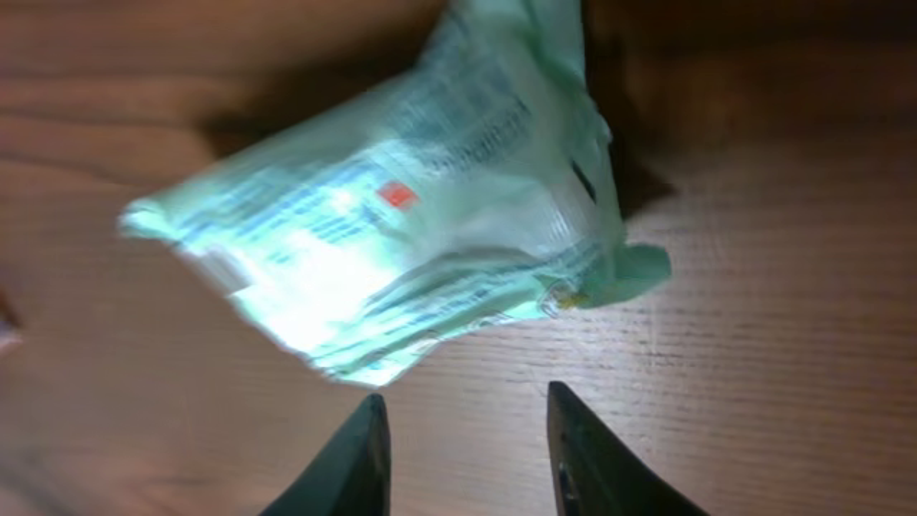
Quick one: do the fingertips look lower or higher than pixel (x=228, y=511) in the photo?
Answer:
higher
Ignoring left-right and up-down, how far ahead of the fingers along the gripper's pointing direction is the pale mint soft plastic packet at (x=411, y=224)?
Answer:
approx. 1.4 cm
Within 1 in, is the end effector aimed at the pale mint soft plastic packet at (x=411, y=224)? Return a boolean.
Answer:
false
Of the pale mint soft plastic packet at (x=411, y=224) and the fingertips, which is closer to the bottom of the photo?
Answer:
the fingertips
